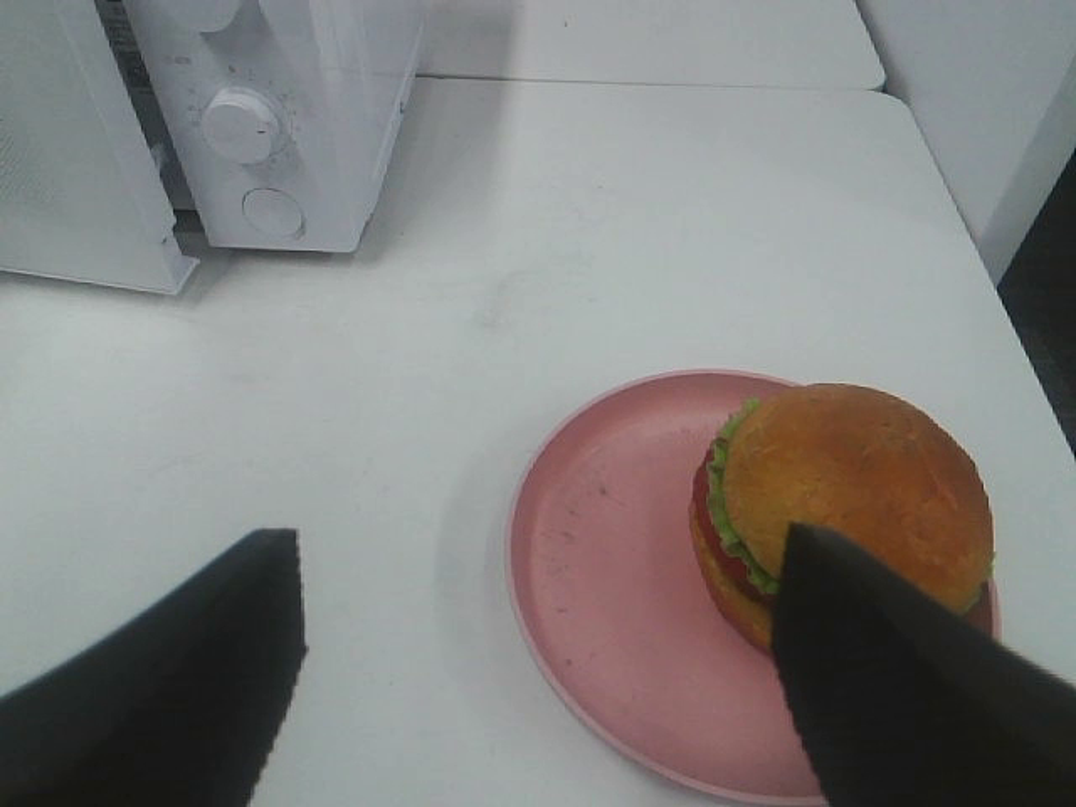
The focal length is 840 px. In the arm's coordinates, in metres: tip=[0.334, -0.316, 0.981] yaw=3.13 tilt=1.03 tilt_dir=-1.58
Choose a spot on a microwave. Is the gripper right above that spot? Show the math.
Microwave: at (244, 116)
Spot straight below the gripper: below the picture
Gap right in the picture ~ -0.146 m
Gap up in the picture ~ 0.326 m
Picture right, in the arm's axes = (cos(yaw), sin(yaw)) = (cos(3.13), sin(3.13)) = (-1.000, 0.012)
Picture up, in the arm's axes = (-sin(yaw), cos(yaw)) = (-0.012, -1.000)
Move = gap right * picture right + gap up * picture up = -0.146 * (-1.000, 0.012) + 0.326 * (-0.012, -1.000) = (0.142, -0.328) m
Target = tip + move = (0.334, -0.316) + (0.142, -0.328) = (0.476, -0.644) m
Length of the move = sqrt(0.142**2 + (-0.328)**2) = 0.357 m
Lined up (within 0.02 m)? 0.357 >= 0.02, so no
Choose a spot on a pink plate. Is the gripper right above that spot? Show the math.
Pink plate: at (629, 639)
Spot straight below the gripper: below the picture
Gap right in the picture ~ 0.048 m
Gap up in the picture ~ 0.087 m
Picture right, in the arm's axes = (cos(yaw), sin(yaw)) = (cos(3.13), sin(3.13)) = (-1.000, 0.012)
Picture up, in the arm's axes = (-sin(yaw), cos(yaw)) = (-0.012, -1.000)
Move = gap right * picture right + gap up * picture up = 0.048 * (-1.000, 0.012) + 0.087 * (-0.012, -1.000) = (-0.049, -0.086) m
Target = tip + move = (0.334, -0.316) + (-0.049, -0.086) = (0.285, -0.402) m
Length of the move = sqrt((-0.049)**2 + (-0.086)**2) = 0.099 m
Lined up (within 0.02 m)? 0.099 >= 0.02, so no
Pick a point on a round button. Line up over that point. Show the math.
Round button: at (271, 209)
Spot straight below the gripper: below the picture
Gap right in the picture ~ -0.151 m
Gap up in the picture ~ 0.338 m
Picture right, in the arm's axes = (cos(yaw), sin(yaw)) = (cos(3.13), sin(3.13)) = (-1.000, 0.012)
Picture up, in the arm's axes = (-sin(yaw), cos(yaw)) = (-0.012, -1.000)
Move = gap right * picture right + gap up * picture up = -0.151 * (-1.000, 0.012) + 0.338 * (-0.012, -1.000) = (0.147, -0.340) m
Target = tip + move = (0.334, -0.316) + (0.147, -0.340) = (0.481, -0.656) m
Length of the move = sqrt(0.147**2 + (-0.340)**2) = 0.370 m
Lined up already (within 0.02 m)? 0.370 >= 0.02, so no
